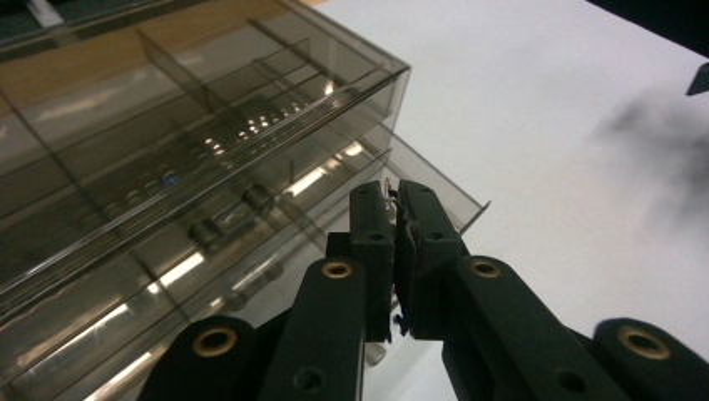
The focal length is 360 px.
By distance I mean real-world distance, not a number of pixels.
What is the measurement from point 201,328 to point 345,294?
2.5cm

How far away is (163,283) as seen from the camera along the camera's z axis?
147mm

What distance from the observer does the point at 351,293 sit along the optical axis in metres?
0.067

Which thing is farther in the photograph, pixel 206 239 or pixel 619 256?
pixel 619 256

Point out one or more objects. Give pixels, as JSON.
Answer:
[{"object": "pulled-out drawer", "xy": [251, 243]}]

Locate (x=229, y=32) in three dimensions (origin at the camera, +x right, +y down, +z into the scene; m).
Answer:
(-0.083, -0.113, 0.241)

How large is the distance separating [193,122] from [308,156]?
71mm

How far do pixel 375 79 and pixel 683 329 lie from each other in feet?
0.865

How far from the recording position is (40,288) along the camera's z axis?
4.07 inches

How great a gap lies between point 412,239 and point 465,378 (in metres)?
0.030

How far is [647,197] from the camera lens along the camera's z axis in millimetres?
309

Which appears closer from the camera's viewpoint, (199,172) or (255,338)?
(255,338)

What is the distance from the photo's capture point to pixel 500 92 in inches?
14.42

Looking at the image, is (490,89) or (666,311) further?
(490,89)

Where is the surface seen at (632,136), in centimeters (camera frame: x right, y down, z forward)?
(27.5, -6.4, 35.5)

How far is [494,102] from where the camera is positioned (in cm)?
35.5

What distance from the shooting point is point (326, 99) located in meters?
0.168

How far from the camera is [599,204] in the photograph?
0.976 feet
